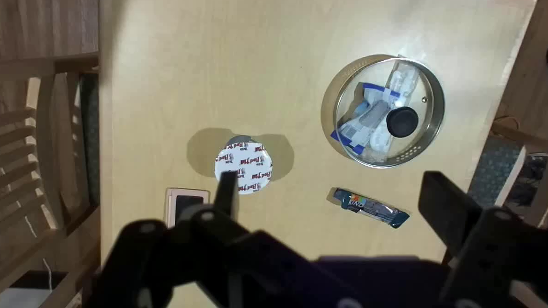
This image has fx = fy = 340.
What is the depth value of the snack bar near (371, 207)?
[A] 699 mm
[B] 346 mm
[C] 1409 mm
[A]

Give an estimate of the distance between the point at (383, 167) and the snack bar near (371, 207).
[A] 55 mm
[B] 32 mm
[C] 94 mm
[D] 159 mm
[C]

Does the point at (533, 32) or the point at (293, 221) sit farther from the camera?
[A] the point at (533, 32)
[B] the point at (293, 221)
[A]

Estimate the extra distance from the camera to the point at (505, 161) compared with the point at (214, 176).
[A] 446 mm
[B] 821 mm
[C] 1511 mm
[A]

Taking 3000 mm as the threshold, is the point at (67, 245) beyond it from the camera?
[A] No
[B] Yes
[A]

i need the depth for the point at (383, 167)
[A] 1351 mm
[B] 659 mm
[B]

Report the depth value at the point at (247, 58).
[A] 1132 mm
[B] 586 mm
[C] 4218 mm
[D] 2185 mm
[B]

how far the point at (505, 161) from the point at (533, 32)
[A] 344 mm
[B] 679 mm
[B]

